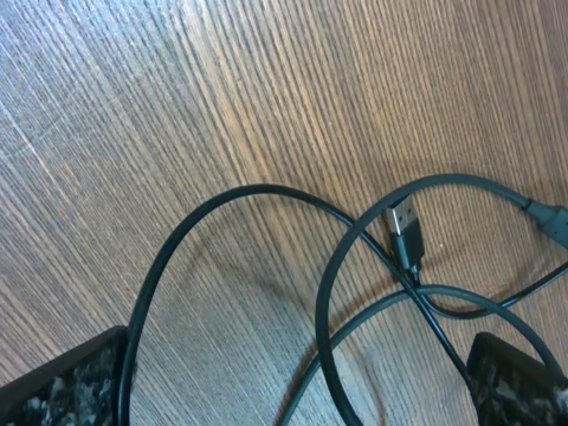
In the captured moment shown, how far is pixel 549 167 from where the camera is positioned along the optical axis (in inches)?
6.63

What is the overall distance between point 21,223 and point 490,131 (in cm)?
18.4

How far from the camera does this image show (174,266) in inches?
5.88

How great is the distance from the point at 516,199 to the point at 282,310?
4.57 inches

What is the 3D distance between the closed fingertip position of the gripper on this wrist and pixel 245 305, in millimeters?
67

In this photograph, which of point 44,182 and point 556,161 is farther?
point 556,161

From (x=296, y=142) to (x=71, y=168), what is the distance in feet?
0.26

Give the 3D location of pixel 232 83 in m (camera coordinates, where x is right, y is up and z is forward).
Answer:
(-0.018, 0.046, 0.137)

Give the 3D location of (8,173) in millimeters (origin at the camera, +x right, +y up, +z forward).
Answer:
(-91, 13, 131)

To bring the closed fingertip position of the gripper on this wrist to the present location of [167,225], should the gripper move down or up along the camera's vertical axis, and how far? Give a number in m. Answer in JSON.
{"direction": "up", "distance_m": 0.029}

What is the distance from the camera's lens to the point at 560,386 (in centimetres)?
6.3

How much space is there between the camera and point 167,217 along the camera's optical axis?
14.4 centimetres

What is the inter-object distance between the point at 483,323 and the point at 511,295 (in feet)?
0.07

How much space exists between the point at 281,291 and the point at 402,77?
0.10 m

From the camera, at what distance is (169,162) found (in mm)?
140

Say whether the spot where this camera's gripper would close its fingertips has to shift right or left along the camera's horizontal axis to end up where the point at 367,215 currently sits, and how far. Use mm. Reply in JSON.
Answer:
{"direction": "right", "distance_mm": 30}

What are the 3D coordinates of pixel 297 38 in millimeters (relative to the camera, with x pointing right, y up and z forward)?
(5, 62, 137)

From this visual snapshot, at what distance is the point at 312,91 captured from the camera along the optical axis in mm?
142

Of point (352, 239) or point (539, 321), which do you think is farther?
point (539, 321)

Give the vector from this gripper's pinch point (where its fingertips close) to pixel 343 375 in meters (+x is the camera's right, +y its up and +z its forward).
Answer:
(0.023, -0.042, 0.081)

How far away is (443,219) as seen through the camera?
0.541 ft

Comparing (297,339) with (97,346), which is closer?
(97,346)

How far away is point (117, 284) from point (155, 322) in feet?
0.07

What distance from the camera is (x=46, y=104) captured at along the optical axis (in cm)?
12.8

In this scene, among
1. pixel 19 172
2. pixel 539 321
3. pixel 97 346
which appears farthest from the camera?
pixel 539 321

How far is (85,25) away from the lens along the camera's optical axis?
4.90 inches

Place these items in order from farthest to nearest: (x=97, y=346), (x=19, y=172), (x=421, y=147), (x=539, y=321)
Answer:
(x=539, y=321), (x=421, y=147), (x=19, y=172), (x=97, y=346)
